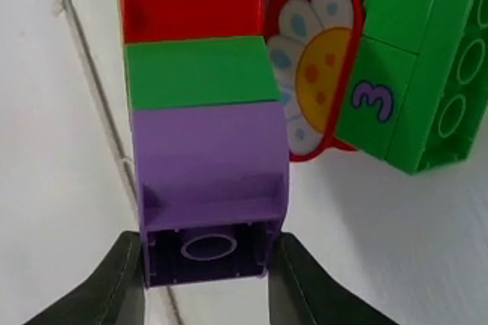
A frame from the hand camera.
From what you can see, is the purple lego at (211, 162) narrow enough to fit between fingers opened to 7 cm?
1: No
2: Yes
2
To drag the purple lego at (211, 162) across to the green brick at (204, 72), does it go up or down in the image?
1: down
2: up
2
